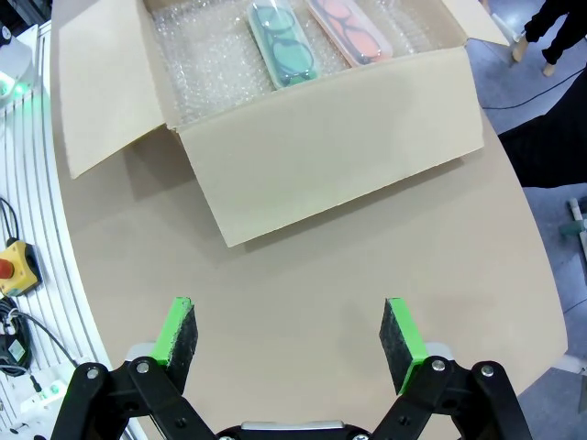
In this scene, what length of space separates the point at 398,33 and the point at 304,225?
0.322 metres

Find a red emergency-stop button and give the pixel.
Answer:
(8, 269)

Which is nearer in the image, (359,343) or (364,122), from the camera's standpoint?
(364,122)

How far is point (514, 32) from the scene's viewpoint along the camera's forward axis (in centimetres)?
146.0

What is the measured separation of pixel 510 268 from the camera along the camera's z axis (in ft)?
1.253

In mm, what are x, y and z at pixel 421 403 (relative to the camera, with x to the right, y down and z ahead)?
(35, 49, 77)

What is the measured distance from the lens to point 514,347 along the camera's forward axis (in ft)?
1.202

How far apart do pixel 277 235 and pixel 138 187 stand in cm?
18.2

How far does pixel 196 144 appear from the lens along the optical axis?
292 millimetres

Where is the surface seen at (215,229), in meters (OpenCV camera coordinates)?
(-0.091, 0.004, 0.371)

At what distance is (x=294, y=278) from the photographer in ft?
1.205

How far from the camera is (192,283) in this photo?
361mm

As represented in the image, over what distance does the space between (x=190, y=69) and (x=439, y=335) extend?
46.7 cm

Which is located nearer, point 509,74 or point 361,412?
point 361,412

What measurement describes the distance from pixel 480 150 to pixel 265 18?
13.70 inches

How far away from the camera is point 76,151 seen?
0.938 ft

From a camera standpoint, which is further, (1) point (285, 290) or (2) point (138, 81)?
(1) point (285, 290)

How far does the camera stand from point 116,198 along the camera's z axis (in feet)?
1.219
